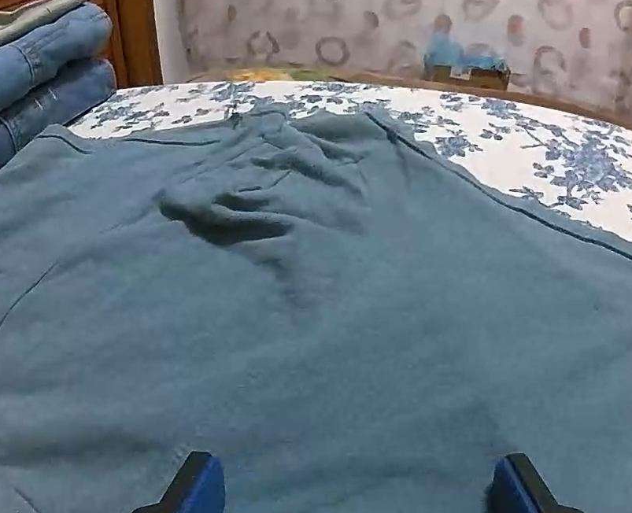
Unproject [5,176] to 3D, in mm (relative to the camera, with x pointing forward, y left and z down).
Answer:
(307, 223, -68)

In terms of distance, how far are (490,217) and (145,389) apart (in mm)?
164

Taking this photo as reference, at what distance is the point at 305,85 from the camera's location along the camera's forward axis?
437mm

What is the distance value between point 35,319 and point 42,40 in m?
0.312

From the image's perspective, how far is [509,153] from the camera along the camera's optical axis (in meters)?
0.304

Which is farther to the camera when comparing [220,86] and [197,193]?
[220,86]

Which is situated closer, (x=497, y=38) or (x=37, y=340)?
(x=37, y=340)

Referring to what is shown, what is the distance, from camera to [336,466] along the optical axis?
0.414 feet

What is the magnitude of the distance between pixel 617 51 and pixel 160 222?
210.7cm

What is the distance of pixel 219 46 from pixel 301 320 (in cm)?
234.1

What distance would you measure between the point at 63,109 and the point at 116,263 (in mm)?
275

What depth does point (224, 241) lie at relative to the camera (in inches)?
8.53

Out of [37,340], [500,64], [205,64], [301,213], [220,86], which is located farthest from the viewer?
[205,64]

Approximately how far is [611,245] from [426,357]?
4.81 inches

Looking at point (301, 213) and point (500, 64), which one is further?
point (500, 64)

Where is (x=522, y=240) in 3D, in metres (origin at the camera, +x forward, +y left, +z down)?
(0.206, -0.090, -0.009)

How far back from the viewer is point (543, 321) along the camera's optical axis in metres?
0.165

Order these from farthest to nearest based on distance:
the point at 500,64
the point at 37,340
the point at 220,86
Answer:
the point at 500,64
the point at 220,86
the point at 37,340

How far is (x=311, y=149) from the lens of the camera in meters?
0.276

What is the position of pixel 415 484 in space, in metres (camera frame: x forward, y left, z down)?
(0.120, -0.026, 0.060)

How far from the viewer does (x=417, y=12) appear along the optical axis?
6.186 ft

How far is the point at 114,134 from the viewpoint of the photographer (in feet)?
1.217

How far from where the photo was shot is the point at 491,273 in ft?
0.617
